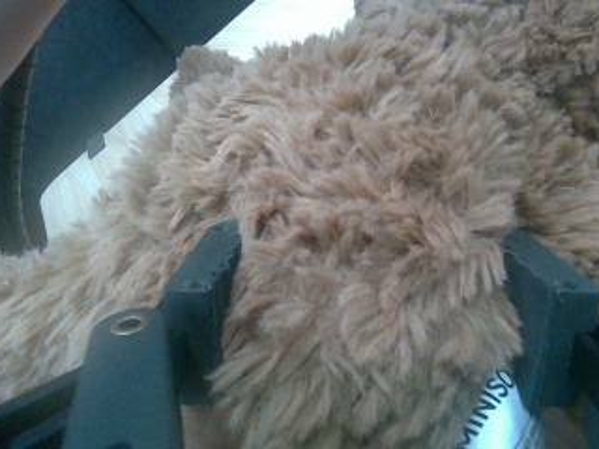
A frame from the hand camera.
- estimated depth of the small silver tag @ column 493, row 416 (cm): 7.4
- point-to-point distance the small silver tag @ column 493, row 416–point column 319, row 133 (cm): 6.6
- camera range to point column 433, row 88 (cm): 8.7
- 3D distance between point column 414, row 380 and point column 328, row 141 (cm): 5.0
